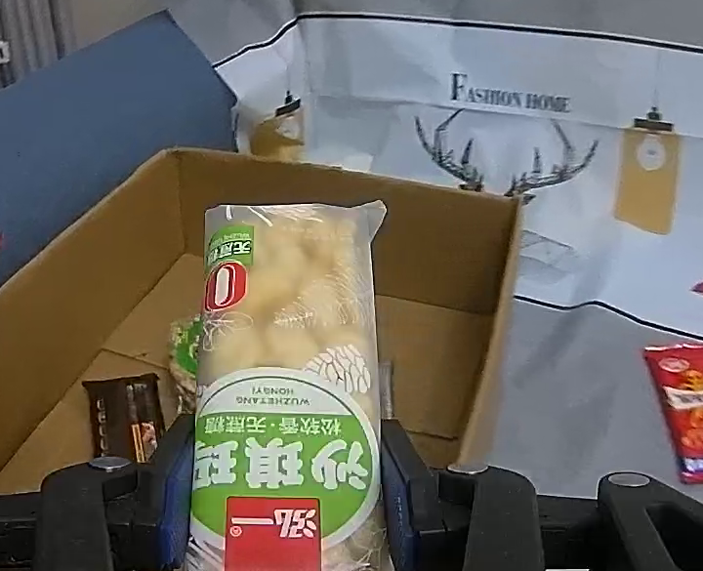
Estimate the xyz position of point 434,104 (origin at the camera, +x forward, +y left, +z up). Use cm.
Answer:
(73.5, -8.6, 18.5)

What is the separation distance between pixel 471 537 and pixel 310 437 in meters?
0.047

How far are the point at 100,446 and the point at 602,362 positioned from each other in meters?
0.367

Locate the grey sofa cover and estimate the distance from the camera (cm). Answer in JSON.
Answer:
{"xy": [590, 399], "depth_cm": 50.7}

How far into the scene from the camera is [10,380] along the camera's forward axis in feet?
1.348

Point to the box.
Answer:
[493,333]

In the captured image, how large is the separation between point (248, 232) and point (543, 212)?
1.888ft

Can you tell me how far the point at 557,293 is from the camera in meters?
0.608

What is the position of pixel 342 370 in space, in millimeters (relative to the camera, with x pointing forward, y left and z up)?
(134, 2, -16)

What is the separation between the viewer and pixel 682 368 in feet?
1.702

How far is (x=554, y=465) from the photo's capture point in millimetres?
458

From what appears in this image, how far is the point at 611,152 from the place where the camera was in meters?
0.691

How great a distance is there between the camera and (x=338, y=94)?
75.8 cm

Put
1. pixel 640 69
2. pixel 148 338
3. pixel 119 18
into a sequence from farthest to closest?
pixel 119 18
pixel 640 69
pixel 148 338

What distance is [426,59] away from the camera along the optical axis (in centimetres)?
72.6

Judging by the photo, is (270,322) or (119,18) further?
(119,18)

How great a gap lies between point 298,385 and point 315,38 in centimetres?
67.3

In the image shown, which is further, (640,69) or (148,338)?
(640,69)

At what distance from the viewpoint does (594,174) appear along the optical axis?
2.285ft
